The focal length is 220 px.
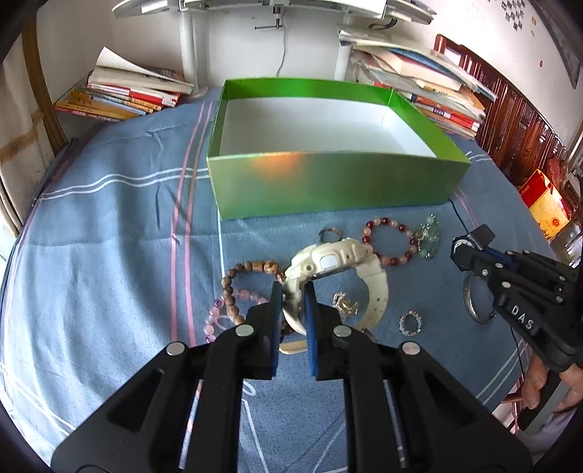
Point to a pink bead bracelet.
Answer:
[222, 313]

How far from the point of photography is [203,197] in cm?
21.9

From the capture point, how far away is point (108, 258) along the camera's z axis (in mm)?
166

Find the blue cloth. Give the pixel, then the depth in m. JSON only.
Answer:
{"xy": [120, 233], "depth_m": 0.180}

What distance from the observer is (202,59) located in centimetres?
38.2

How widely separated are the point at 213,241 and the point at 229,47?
1.572 ft

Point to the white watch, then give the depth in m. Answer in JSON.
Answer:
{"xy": [335, 262], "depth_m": 0.110}

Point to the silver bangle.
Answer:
(474, 306)

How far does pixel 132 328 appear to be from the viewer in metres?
0.14

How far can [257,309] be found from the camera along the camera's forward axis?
0.10m

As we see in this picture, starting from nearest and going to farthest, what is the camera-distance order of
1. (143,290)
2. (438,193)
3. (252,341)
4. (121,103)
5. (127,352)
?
(252,341) < (127,352) < (143,290) < (438,193) < (121,103)

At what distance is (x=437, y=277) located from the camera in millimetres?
183

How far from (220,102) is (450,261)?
30.0 cm

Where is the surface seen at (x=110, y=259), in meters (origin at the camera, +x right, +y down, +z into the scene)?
(-0.176, 0.028, 0.165)

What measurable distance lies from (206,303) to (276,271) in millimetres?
60

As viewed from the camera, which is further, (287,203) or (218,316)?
(287,203)

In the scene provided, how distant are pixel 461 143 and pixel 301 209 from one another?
0.41 meters

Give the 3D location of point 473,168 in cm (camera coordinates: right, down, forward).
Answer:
(32.9, -11.3, 29.5)

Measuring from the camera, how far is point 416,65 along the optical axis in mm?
250

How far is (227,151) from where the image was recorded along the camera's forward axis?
248 mm

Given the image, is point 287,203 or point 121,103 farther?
point 121,103
